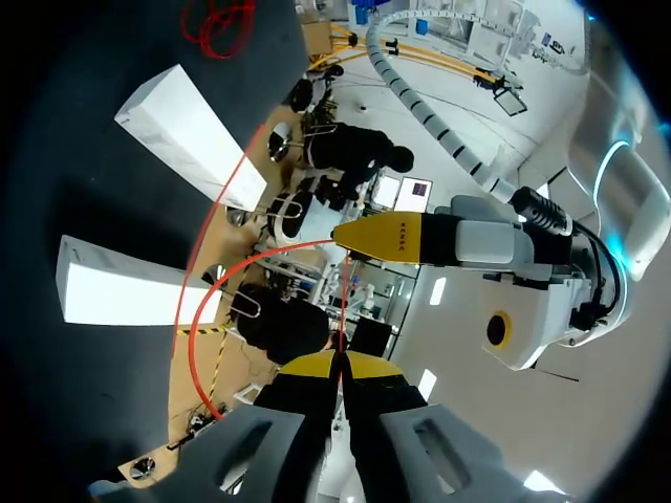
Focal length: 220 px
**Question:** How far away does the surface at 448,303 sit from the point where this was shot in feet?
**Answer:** I'd say 12 feet.

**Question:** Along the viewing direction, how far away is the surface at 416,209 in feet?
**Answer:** 7 feet, roughly.

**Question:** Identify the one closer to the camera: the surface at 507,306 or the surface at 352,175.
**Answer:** the surface at 507,306

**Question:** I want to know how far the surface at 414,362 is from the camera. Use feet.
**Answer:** Looks like 13 feet.

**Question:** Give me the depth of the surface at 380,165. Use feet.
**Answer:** Estimated at 5 feet.

